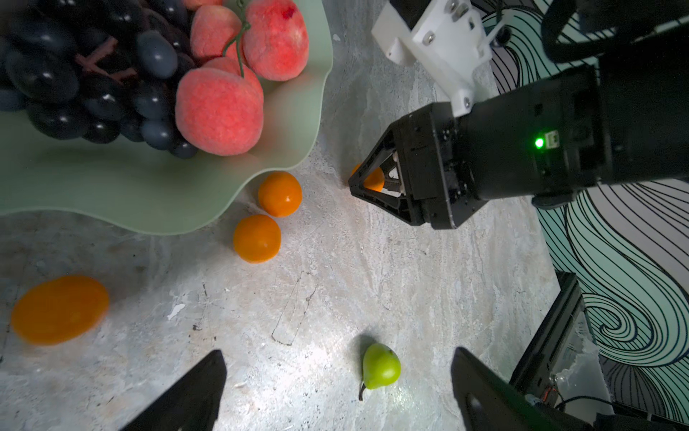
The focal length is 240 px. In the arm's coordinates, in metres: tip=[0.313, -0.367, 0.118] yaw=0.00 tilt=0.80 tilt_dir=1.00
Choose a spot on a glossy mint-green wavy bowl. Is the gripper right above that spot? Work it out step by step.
Glossy mint-green wavy bowl: pixel (123, 183)
Where the gripper would land: (269, 315)
Offset right in the image ≈ -0.085 m
Offset up in the image ≈ 0.072 m
Image right, in the arm's axes = (cos(yaw), sin(yaw)) = (cos(0.00), sin(0.00)) = (1.000, 0.000)
Image up, in the arm's axes = (-sin(yaw), cos(yaw)) = (0.000, 1.000)
Move = offset right * image right + offset up * image up = -0.085 * (1.000, 0.000) + 0.072 * (0.000, 1.000) = (-0.085, 0.072) m
Target = tip + move = (0.313, -0.367) + (-0.085, 0.072) = (0.228, -0.295) m
Length of the move = sqrt((-0.085)^2 + 0.072^2) = 0.111 m
Lined up (within 0.02 m)? 0.111 >= 0.02, so no
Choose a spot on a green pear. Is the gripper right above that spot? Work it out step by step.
Green pear: pixel (381, 361)
Where the gripper would land: (269, 315)
Offset right in the image ≈ 0.091 m
Offset up in the image ≈ -0.039 m
Image right, in the arm's axes = (cos(yaw), sin(yaw)) = (cos(0.00), sin(0.00)) = (1.000, 0.000)
Image up, in the arm's axes = (-sin(yaw), cos(yaw)) = (0.000, 1.000)
Move = offset right * image right + offset up * image up = 0.091 * (1.000, 0.000) + (-0.039) * (0.000, 1.000) = (0.091, -0.039) m
Target = tip + move = (0.313, -0.367) + (0.091, -0.039) = (0.404, -0.406) m
Length of the move = sqrt(0.091^2 + (-0.039)^2) = 0.099 m
Lined up (within 0.02 m)? 0.099 >= 0.02, so no
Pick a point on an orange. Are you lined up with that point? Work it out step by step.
Orange: pixel (257, 240)
Where the gripper would land: (269, 315)
Offset right in the image ≈ -0.017 m
Offset up in the image ≈ 0.051 m
Image right, in the arm's axes = (cos(yaw), sin(yaw)) = (cos(0.00), sin(0.00)) = (1.000, 0.000)
Image up, in the arm's axes = (-sin(yaw), cos(yaw)) = (0.000, 1.000)
Move = offset right * image right + offset up * image up = -0.017 * (1.000, 0.000) + 0.051 * (0.000, 1.000) = (-0.017, 0.051) m
Target = tip + move = (0.313, -0.367) + (-0.017, 0.051) = (0.296, -0.316) m
Length of the move = sqrt((-0.017)^2 + 0.051^2) = 0.054 m
Lined up (within 0.02 m)? 0.054 >= 0.02, so no
